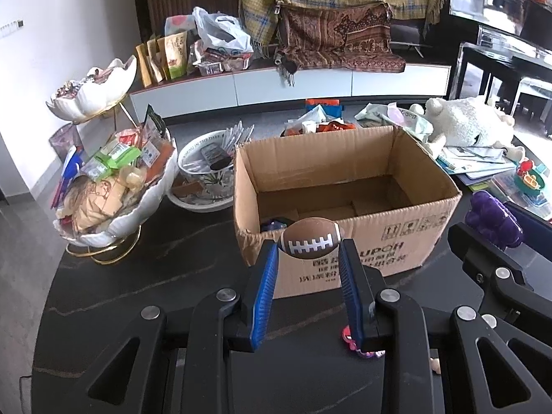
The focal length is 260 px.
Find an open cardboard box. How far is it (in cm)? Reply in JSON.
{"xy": [406, 250], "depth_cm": 28.2}
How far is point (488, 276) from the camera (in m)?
0.085
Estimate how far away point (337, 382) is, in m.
0.226
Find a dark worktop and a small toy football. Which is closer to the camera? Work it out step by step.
Dark worktop: pixel (113, 291), depth ≈ 30.1 cm
Small toy football: pixel (311, 238), depth ≈ 11.7 cm
Compare the depths: 11.7 < 30.1
Answer: small toy football
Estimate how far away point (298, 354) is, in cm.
25.5
